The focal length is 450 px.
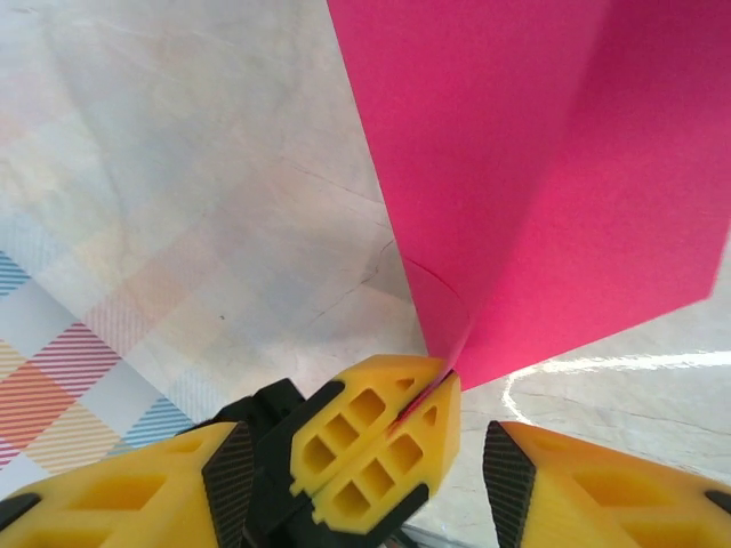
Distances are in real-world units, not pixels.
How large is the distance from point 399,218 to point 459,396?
0.218 ft

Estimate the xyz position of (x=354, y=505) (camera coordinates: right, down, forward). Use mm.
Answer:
(-2, 77, 149)

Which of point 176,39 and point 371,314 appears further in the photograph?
point 371,314

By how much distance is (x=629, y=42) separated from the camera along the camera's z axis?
3.58 inches

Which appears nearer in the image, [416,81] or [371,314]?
[416,81]

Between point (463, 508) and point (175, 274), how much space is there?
0.265 meters

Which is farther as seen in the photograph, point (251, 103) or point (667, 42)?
point (251, 103)

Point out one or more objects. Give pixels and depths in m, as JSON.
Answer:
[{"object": "paper", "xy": [537, 171], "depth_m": 0.120}]

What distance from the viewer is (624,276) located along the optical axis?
127 millimetres

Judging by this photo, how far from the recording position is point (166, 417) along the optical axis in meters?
0.722

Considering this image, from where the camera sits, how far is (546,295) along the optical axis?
14.7cm

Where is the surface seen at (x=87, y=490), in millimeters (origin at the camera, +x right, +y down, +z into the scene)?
(-40, 31, 65)

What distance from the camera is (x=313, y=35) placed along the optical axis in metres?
0.129

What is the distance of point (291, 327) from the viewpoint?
27.0 cm

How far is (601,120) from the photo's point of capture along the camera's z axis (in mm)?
103

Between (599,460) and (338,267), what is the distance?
144 millimetres

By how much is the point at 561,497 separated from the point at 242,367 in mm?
339

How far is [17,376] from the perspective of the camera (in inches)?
24.49
